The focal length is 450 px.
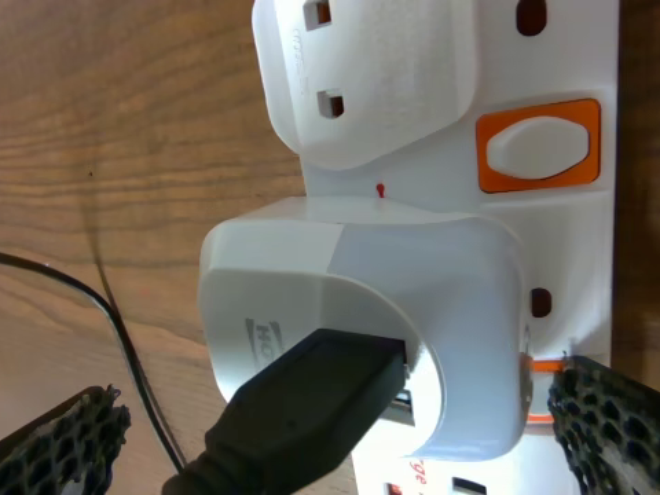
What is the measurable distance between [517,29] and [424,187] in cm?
3.3

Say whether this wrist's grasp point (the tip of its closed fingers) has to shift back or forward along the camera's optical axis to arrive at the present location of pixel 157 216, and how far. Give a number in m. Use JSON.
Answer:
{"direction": "forward", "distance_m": 0.090}

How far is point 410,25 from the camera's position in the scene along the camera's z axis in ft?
0.27

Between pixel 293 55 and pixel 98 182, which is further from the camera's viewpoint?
pixel 98 182

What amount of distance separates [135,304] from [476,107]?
0.19 m

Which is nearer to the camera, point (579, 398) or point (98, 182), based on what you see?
point (579, 398)

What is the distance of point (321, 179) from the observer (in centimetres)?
10.6

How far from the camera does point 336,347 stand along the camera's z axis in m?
0.07

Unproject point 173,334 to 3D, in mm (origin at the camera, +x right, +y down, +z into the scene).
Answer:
(-73, 41, 206)

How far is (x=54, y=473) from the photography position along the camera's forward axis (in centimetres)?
7.4

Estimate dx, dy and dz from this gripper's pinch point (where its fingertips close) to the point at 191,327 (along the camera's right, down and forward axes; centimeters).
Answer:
(-5.9, 0.1, 10.3)

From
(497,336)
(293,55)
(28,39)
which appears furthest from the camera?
(28,39)

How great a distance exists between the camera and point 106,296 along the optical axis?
0.23m

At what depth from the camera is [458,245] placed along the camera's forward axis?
0.239 feet

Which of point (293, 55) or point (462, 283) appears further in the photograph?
point (293, 55)

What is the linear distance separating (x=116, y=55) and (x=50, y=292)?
0.512ft

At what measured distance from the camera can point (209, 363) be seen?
0.20 m

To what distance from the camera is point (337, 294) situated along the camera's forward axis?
0.244 feet

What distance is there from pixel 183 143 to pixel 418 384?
129 millimetres

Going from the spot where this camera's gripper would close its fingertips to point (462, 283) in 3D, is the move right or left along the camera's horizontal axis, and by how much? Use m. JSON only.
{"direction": "right", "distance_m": 0.023}

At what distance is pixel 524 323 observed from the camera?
0.255 feet

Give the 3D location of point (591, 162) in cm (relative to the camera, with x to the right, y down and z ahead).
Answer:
(4.9, -1.6, 8.4)

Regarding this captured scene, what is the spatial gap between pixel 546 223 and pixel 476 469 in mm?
67

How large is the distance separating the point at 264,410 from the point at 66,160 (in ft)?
0.64

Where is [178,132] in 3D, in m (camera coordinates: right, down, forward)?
(-0.056, -0.042, 0.163)

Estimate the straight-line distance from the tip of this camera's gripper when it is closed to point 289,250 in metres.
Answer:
0.04

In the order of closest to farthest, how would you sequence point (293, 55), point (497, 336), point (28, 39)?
point (497, 336), point (293, 55), point (28, 39)
